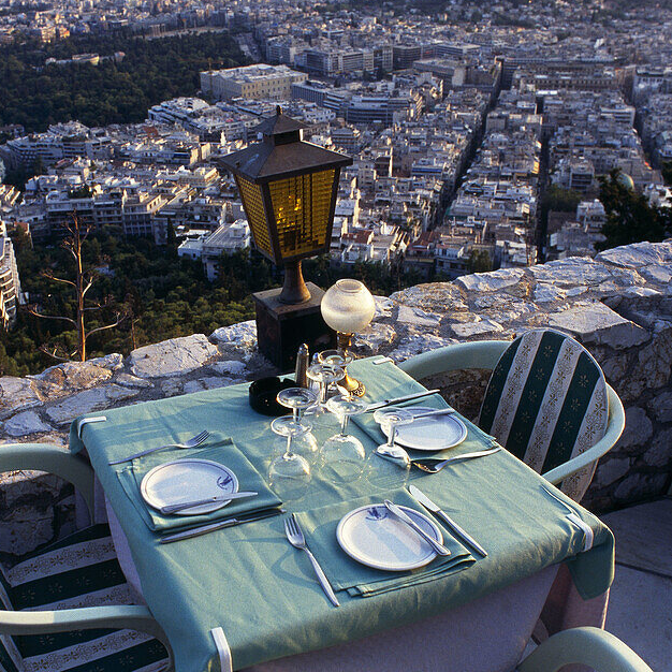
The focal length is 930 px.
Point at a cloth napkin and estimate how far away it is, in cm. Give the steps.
Location: (362, 573)
Edges: (307, 542), (463, 568)
Size in the image = sqrt((463 - 307)**2 + (568 - 542)**2) = 158 px
True size ~ 25.5 cm
Distance from the camera = focal length * true size / size in the image = 930 * 25.5 / 158 = 150.1 cm
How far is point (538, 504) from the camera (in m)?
1.638
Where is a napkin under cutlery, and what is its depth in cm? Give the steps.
Location: (218, 513)
Edges: (126, 493), (266, 482)
Size in the image = sqrt((266 - 126)**2 + (493 - 482)**2) = 140 px
True size ~ 25.6 cm
Distance from the camera = focal length * true size / size in the image = 930 * 25.6 / 140 = 170.1 cm
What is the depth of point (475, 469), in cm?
175.0
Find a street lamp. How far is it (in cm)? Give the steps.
Location: (288, 224)
Edges: (278, 106), (290, 364)
Size in the image = sqrt((290 - 278)**2 + (364 - 106)**2) = 258 px
True size ~ 60.6 cm
Distance from the camera = focal length * true size / size in the image = 930 * 60.6 / 258 = 218.4 cm
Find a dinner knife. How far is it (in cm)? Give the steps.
Location: (219, 525)
Edges: (159, 540), (281, 509)
Size in the image = sqrt((281 - 159)**2 + (540 - 509)**2) = 126 px
True size ~ 21.5 cm
Distance from the camera = focal length * true size / size in the image = 930 * 21.5 / 126 = 158.7 cm
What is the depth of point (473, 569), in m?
1.500
